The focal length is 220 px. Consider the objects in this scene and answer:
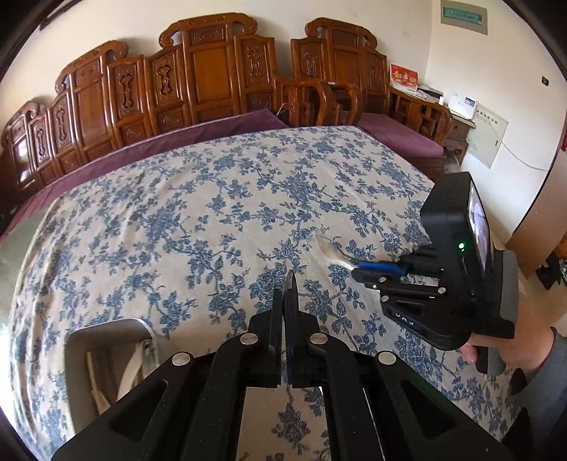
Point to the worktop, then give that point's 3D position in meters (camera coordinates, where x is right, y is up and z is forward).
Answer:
[177,220], at (-0.160, 0.032, 0.303)

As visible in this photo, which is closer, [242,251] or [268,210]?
[242,251]

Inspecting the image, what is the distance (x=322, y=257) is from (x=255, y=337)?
19.3 cm

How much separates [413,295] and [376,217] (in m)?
0.18

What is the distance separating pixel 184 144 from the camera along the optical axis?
77.2 centimetres

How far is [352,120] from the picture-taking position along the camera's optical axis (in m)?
0.68

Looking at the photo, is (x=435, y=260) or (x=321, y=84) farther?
(x=321, y=84)

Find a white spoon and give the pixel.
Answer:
(331, 254)

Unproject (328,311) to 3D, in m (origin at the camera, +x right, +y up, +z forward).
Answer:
(0.047, -0.073, 0.216)

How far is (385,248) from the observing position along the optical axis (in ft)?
0.90

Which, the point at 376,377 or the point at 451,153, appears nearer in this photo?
the point at 376,377

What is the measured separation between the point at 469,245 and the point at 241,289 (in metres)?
0.21

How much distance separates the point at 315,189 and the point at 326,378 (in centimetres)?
32.3

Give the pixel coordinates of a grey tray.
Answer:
(106,340)

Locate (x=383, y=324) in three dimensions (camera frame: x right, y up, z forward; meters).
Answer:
(0.107, -0.089, 0.203)

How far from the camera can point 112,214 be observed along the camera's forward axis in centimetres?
31.5

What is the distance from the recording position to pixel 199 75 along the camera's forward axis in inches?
32.01

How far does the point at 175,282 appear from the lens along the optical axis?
233mm

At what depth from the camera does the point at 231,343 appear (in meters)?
0.07

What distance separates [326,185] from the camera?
36.5 centimetres
